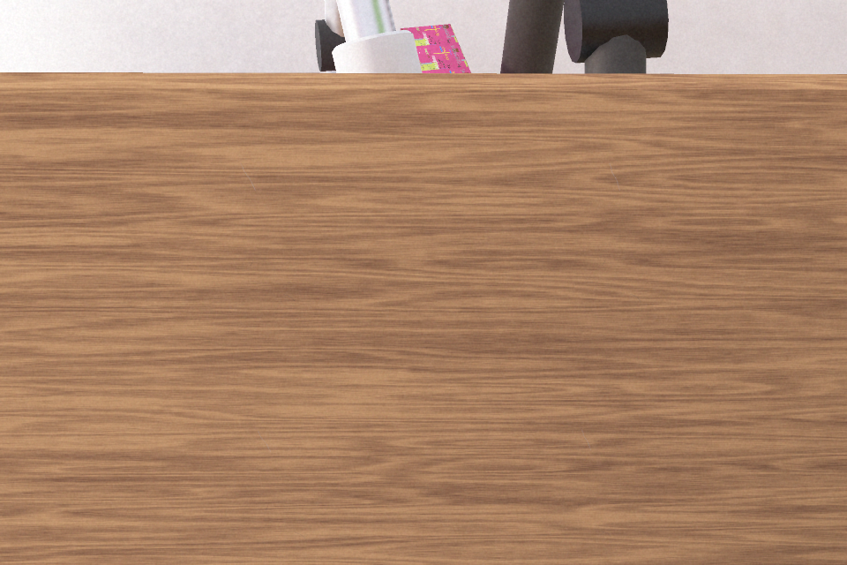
### The spot at pixel (498,405): less than 3 meters from camera? (yes/no)
Yes.

### which is deeper the spot at pixel (518,12) or the spot at pixel (392,90)
The spot at pixel (518,12), by depth.

### The spot at pixel (759,3) — depth? [m]
Estimated at 2.29 meters.

### How far is the spot at pixel (498,405) to the spot at pixel (392,90)? [m]
Around 0.31 meters.

